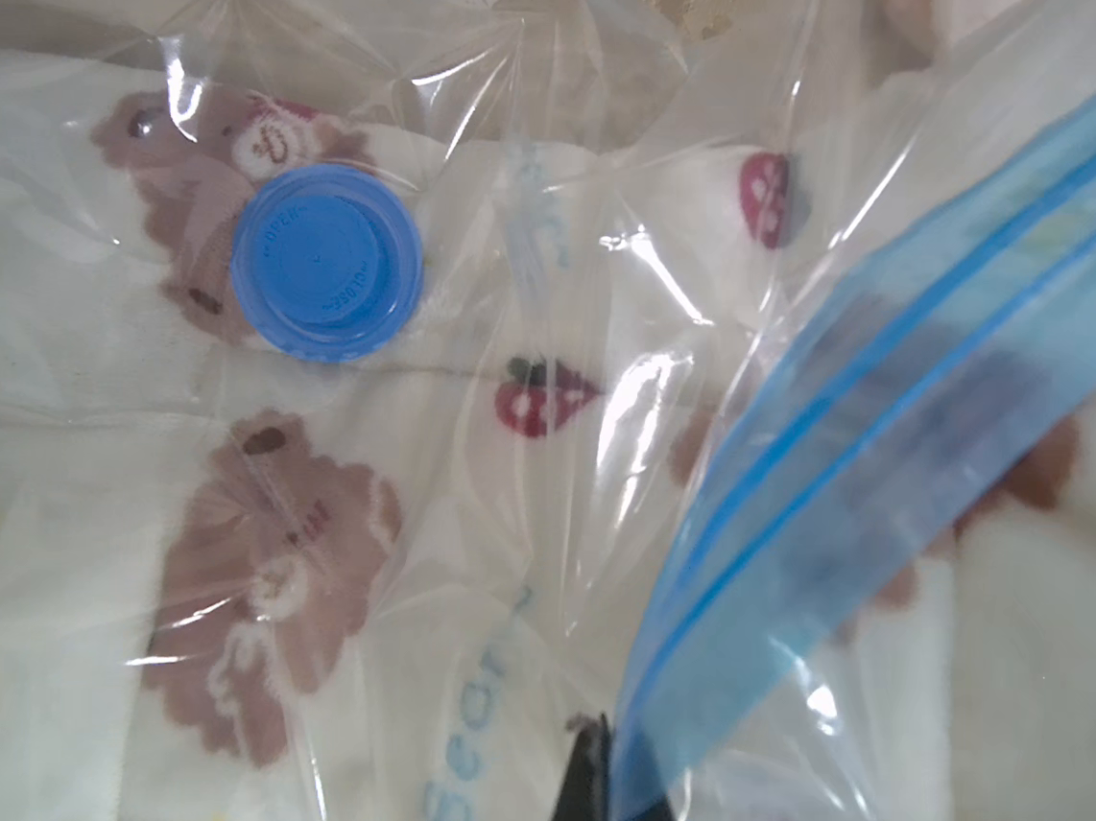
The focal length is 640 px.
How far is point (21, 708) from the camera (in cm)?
16.4
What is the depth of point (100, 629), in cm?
17.5
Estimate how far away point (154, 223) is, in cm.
20.1
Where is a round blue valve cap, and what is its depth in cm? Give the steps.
Location: (328, 243)
Edge pixels: (326, 164), (326, 361)
Size in pixels = 361 - 164 = 197 px
Real size ≈ 6.2 cm
Distance from the camera = focal length · real size / size in pixels = 640 · 6.2 / 197 = 20.1 cm
